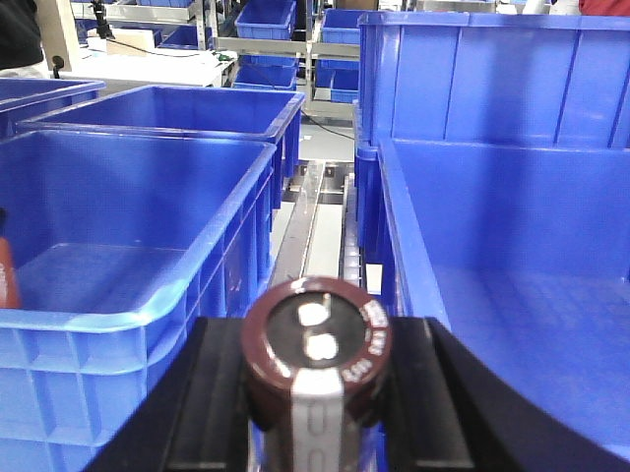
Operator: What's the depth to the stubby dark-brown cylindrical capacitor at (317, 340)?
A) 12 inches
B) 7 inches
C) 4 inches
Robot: C
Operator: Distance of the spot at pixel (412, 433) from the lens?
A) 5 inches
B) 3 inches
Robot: B
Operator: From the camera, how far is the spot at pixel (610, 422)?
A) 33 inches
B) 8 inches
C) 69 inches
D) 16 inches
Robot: D
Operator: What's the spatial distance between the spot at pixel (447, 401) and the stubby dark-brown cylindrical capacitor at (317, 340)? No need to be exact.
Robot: 1 inch
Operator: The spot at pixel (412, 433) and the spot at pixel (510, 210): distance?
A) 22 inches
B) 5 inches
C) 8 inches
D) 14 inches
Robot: A
